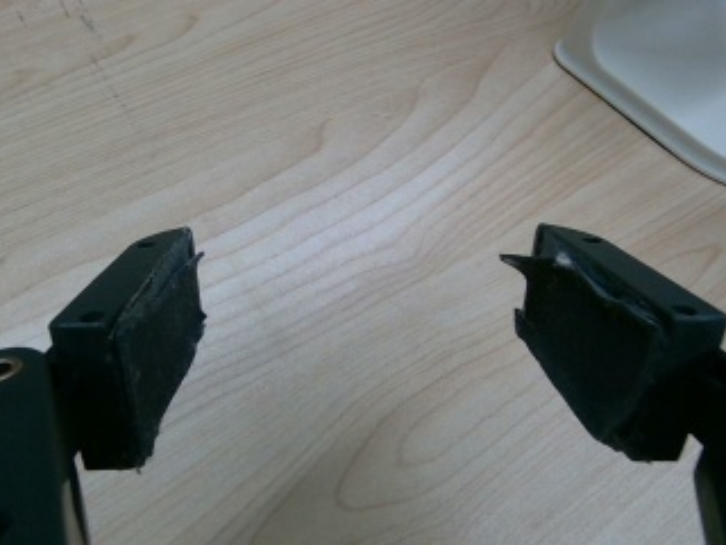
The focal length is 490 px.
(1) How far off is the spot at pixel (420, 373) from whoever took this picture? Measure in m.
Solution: about 0.163 m
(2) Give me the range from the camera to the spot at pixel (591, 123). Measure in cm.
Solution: about 23.1 cm
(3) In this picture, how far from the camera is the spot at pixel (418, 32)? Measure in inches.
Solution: about 9.9 in
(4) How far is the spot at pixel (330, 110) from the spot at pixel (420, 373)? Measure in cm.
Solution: about 12.3 cm
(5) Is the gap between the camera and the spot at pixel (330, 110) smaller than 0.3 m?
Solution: yes
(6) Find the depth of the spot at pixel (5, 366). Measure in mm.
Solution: about 68 mm
